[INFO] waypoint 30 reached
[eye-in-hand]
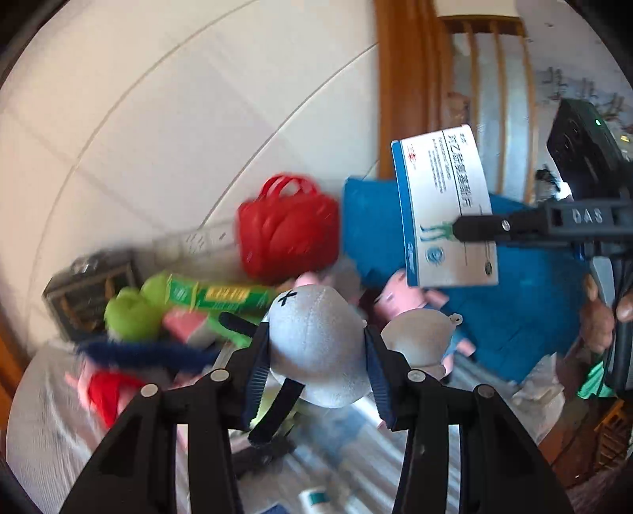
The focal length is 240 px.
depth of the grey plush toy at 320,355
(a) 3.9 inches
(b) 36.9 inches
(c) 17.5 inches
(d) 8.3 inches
a

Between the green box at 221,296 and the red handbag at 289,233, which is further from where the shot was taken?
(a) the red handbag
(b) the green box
a

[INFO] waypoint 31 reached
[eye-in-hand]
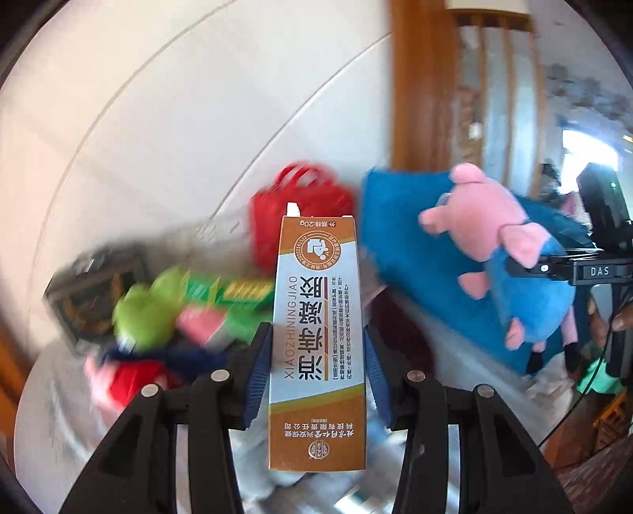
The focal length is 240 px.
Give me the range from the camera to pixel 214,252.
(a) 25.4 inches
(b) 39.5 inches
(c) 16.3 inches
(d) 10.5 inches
a

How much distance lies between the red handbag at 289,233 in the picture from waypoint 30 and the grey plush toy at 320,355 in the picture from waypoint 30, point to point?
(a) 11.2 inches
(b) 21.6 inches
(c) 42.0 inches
b

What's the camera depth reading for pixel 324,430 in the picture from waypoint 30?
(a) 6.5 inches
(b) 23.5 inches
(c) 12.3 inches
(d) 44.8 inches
c

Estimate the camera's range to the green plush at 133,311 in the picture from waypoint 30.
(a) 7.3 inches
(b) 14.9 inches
b

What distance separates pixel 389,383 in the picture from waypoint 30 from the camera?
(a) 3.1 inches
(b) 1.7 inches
a

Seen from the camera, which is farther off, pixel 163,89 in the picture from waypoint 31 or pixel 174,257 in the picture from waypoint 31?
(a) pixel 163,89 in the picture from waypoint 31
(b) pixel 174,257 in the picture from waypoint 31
b

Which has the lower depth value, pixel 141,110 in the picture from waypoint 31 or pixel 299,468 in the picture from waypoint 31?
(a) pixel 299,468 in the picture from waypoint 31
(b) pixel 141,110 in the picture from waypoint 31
a

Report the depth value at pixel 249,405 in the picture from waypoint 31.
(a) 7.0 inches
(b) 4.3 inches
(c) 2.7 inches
c

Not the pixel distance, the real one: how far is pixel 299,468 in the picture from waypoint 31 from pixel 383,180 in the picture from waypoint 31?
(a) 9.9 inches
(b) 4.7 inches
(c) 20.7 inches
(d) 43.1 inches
c

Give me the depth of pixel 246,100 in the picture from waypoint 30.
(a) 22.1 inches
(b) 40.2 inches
a

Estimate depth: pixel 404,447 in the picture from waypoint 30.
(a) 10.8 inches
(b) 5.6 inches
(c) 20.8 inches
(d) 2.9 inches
a

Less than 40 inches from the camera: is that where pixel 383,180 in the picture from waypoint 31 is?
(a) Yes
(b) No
a

